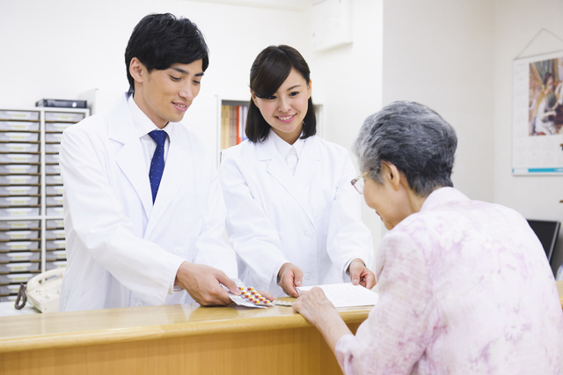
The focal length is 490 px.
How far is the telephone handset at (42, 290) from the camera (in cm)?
224.6
